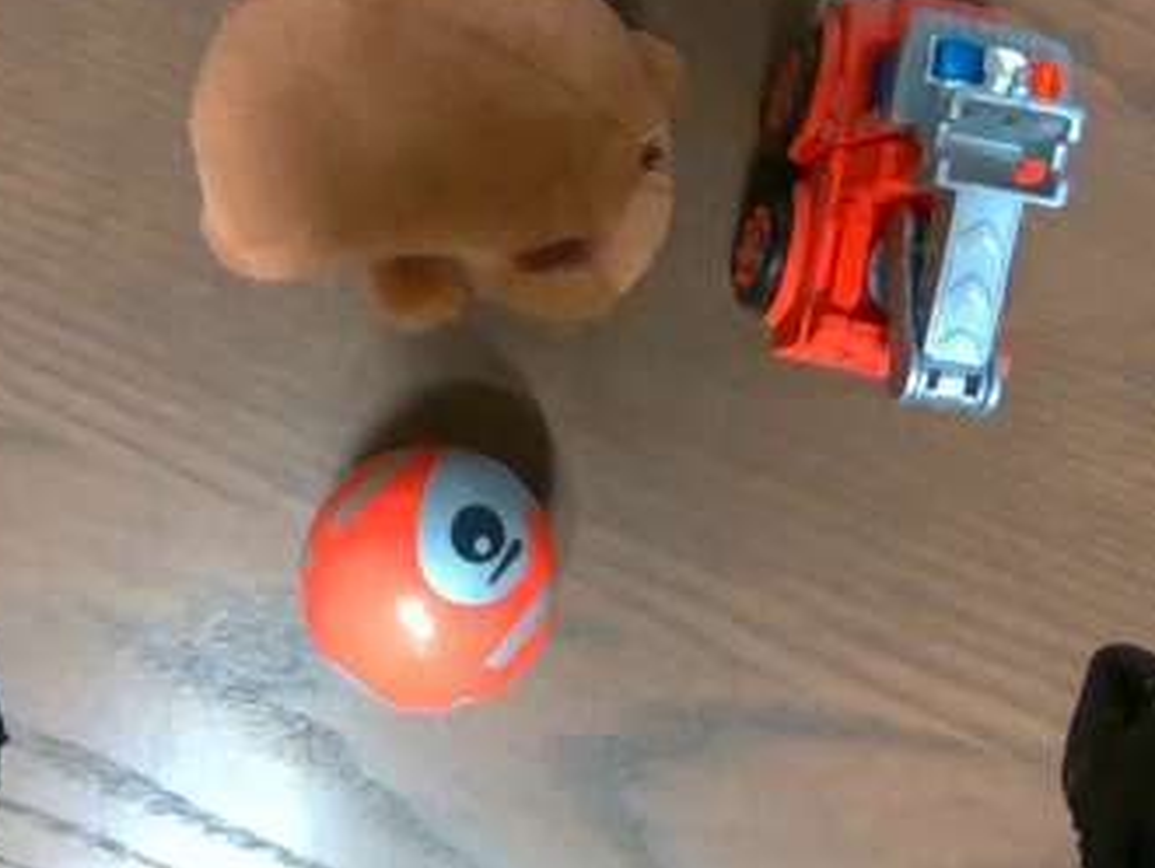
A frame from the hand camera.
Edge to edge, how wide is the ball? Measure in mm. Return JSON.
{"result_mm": 55}
